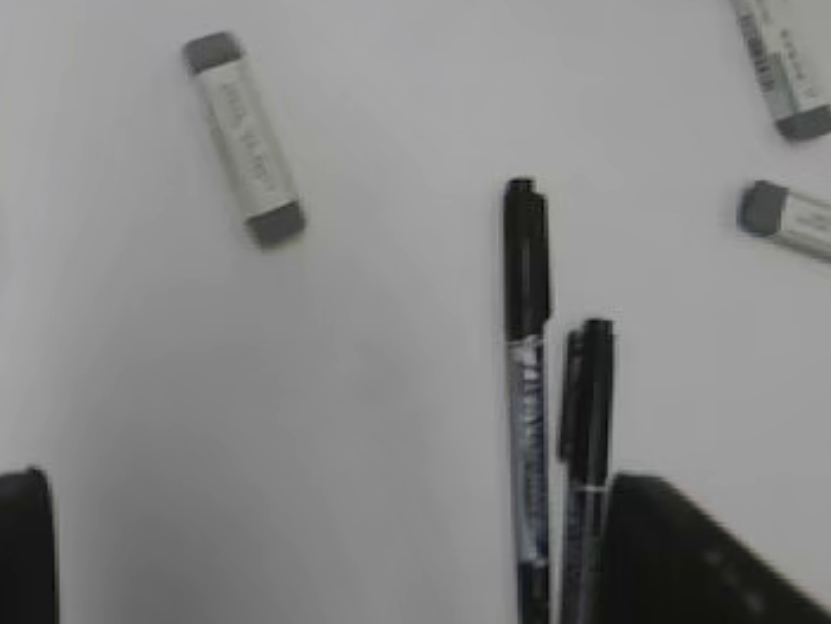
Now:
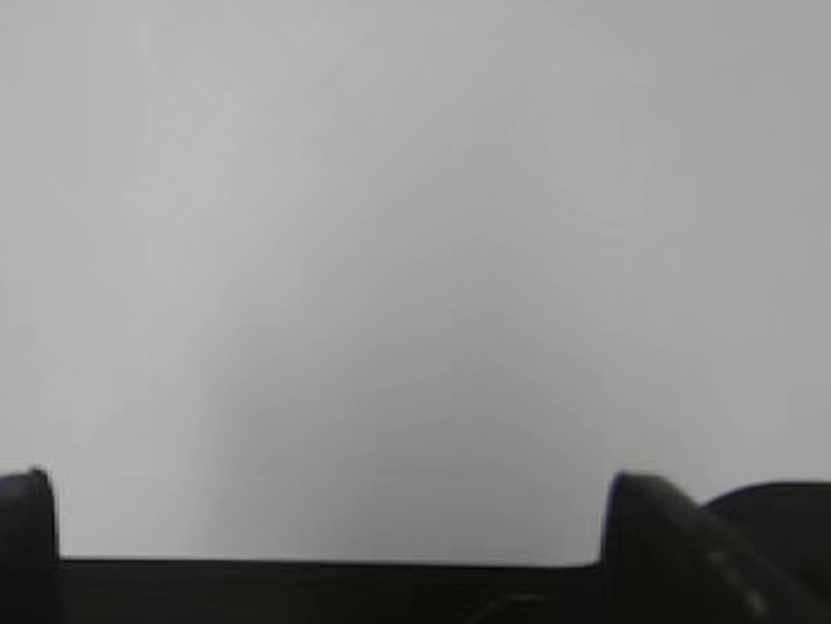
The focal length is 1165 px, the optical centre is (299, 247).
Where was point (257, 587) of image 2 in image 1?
out of view
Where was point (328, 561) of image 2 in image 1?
out of view
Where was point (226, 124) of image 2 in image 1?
out of view
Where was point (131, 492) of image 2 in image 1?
out of view
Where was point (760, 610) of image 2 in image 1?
on the gripper
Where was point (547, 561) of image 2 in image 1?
out of view
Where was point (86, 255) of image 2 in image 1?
out of view
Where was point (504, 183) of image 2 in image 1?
out of view
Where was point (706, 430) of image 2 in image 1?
out of view
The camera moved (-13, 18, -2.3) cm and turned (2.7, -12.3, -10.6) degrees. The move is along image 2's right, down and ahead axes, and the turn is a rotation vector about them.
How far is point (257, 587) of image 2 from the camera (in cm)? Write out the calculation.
Match in image 1: out of view, so can't triangulate
Depth ≈ 32.0 cm
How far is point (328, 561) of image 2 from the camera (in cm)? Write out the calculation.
Match in image 1: out of view, so can't triangulate
Depth ≈ 32.1 cm
